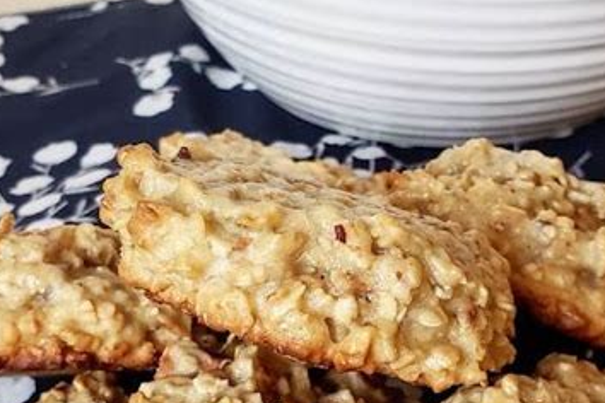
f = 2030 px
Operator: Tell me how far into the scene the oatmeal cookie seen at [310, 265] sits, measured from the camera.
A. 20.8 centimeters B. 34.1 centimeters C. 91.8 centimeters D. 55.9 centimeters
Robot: B
